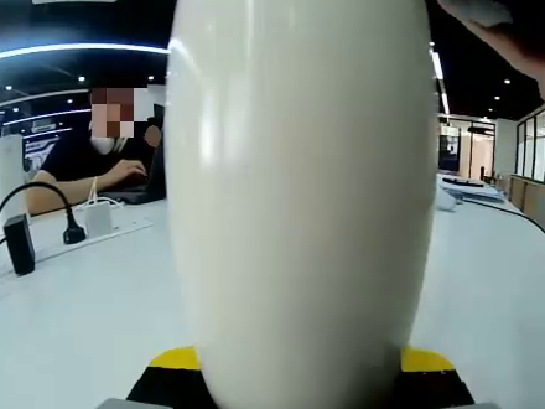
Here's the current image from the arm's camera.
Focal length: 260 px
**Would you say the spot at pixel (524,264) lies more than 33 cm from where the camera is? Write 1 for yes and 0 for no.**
0

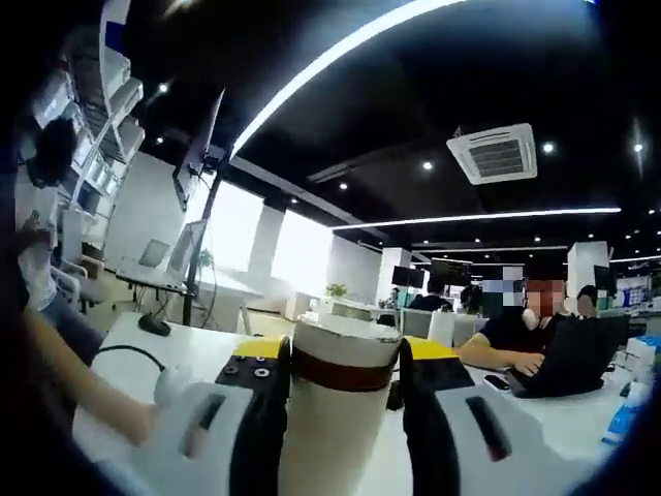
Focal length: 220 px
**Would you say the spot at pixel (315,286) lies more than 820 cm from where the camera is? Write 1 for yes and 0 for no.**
0

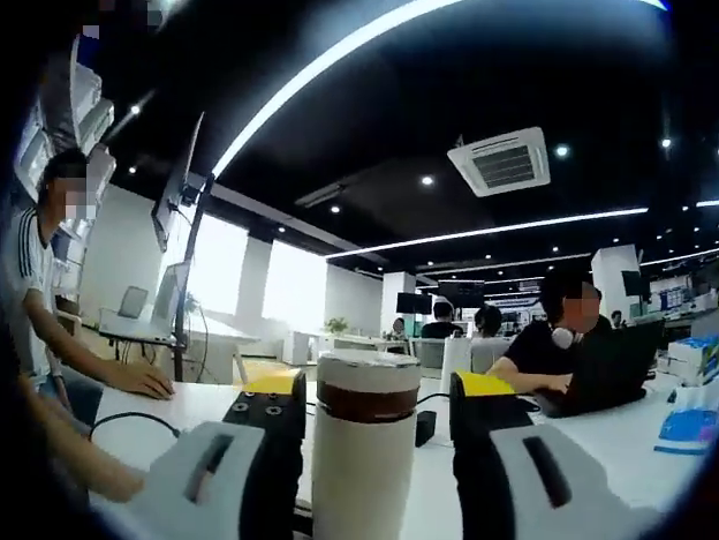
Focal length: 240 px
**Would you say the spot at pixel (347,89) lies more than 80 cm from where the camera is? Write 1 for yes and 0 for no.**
1

